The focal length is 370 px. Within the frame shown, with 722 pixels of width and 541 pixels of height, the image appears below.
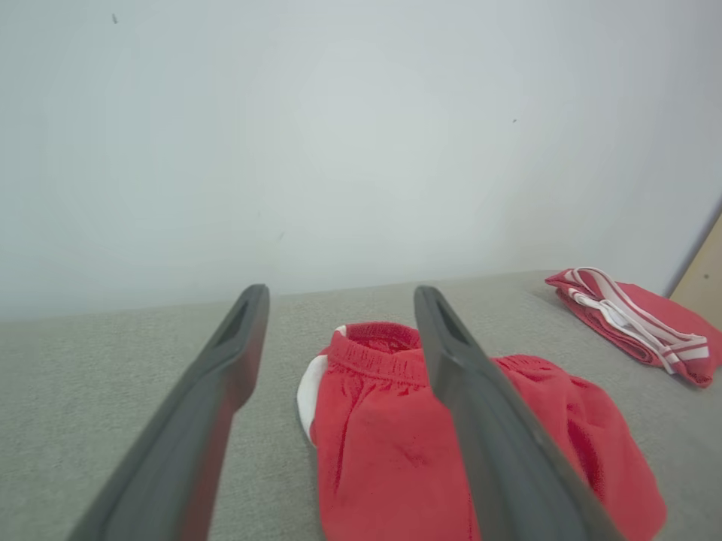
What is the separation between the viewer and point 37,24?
0.319 m

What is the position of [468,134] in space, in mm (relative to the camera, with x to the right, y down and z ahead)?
(173, -220, 610)

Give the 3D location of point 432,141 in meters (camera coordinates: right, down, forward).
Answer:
(0.109, -0.200, 0.583)

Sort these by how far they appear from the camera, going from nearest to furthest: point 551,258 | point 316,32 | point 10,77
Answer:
point 10,77, point 316,32, point 551,258

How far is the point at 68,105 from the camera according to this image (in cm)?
35.5

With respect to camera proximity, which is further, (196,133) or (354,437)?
(196,133)

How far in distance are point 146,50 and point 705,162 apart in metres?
1.271

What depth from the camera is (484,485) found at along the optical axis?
6.4 cm

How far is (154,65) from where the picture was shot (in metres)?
0.379

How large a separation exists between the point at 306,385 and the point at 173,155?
0.338m

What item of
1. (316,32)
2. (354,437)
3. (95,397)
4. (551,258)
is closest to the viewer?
(354,437)

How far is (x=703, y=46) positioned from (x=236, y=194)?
1.003 metres

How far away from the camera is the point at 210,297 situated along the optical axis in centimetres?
51.8

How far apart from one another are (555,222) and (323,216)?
529mm

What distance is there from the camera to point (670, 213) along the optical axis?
1.008 metres

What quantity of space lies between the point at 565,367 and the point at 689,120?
876 mm

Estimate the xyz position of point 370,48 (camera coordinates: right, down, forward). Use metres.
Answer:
(0.012, -0.290, 0.482)

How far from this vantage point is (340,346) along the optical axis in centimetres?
24.3

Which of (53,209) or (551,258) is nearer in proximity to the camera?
(53,209)

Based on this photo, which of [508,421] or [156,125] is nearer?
[508,421]

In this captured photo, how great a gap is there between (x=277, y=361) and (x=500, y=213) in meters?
0.575

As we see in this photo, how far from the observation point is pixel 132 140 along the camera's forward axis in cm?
39.6

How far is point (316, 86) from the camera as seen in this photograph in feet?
1.538
